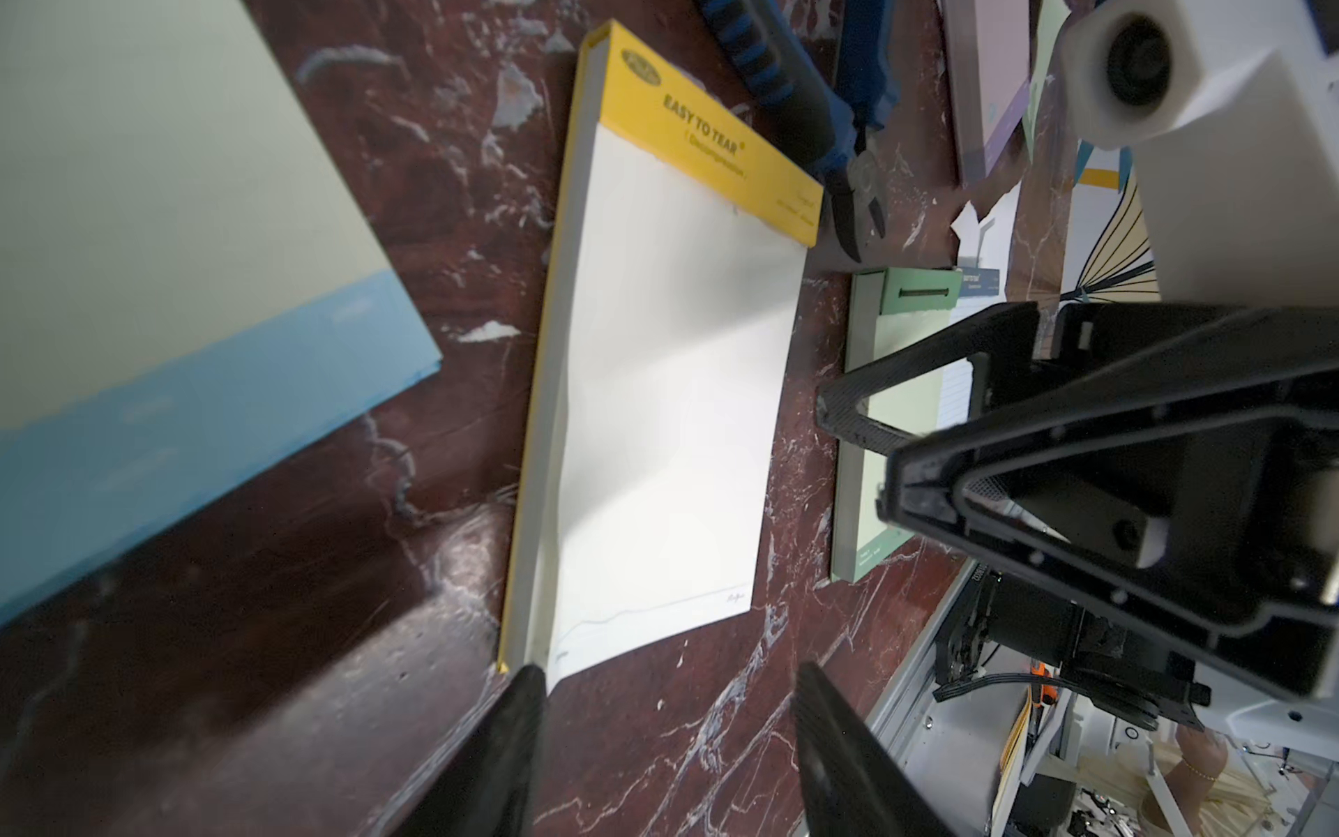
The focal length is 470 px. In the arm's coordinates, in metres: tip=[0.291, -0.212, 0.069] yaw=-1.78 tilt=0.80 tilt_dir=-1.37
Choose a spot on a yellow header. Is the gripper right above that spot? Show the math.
Yellow header: at (657, 109)
Where the gripper would land: (568, 604)
Gap right in the picture: about 0.025 m
Gap up in the picture: about 0.115 m
Picture right, in the arm's axes = (cos(yaw), sin(yaw)) = (cos(-1.78), sin(-1.78)) = (-0.208, -0.978)
Picture up, in the arm's axes = (-sin(yaw), cos(yaw)) = (0.978, -0.208)
Move = gap right * picture right + gap up * picture up = 0.025 * (-0.208, -0.978) + 0.115 * (0.978, -0.208) = (0.107, -0.048) m
Goal = tip + move = (0.291, -0.212) + (0.107, -0.048) = (0.398, -0.260) m
Length of the move = sqrt(0.107^2 + (-0.048)^2) = 0.117 m
Lined up (within 0.02 m)? 0.117 >= 0.02, so no
